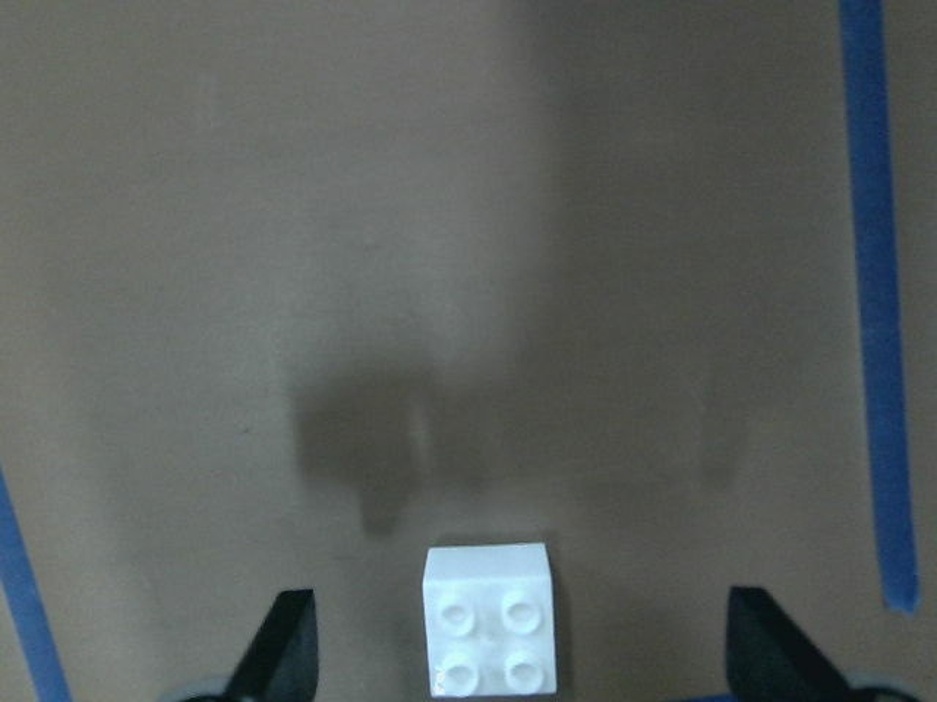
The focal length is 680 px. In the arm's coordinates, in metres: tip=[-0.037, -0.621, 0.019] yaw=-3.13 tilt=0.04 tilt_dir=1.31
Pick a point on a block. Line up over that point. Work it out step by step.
Block: at (489, 619)
Where the gripper would land: (522, 570)
Offset right in the image ~ -0.008 m
Offset up in the image ~ -0.013 m
Image right, in the arm's axes = (cos(yaw), sin(yaw)) = (cos(-3.13), sin(-3.13)) = (-1.000, -0.012)
Image up, in the arm's axes = (-sin(yaw), cos(yaw)) = (0.012, -1.000)
Move = offset right * image right + offset up * image up = -0.008 * (-1.000, -0.012) + (-0.013) * (0.012, -1.000) = (0.008, 0.013) m
Goal = tip + move = (-0.037, -0.621) + (0.008, 0.013) = (-0.029, -0.608) m
Length of the move = sqrt(0.008**2 + 0.013**2) = 0.015 m
Lined up before moving (within 0.02 m)? 0.015 < 0.02, so yes
